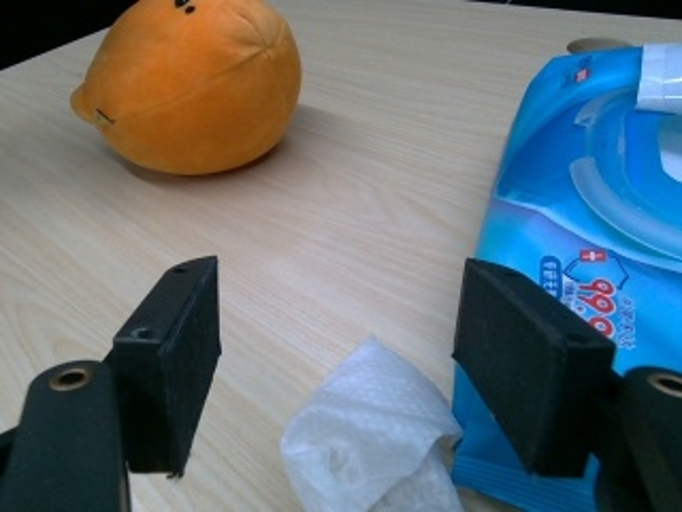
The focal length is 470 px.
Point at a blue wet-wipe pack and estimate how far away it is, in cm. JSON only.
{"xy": [614, 216], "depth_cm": 14.3}
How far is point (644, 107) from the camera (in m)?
0.175
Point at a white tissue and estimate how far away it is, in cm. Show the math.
Pixel: (371, 432)
Endpoints: (288, 425), (457, 425)
Span in pixels = 457 - 288 = 169 px
Real span ~ 5.4 cm
Distance from the camera = focal length * real span / span in pixels = 470 * 5.4 / 169 = 15.0 cm
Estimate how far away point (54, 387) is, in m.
0.064
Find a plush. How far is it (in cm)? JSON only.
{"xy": [186, 94], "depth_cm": 25.7}
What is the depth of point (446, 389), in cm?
18.2
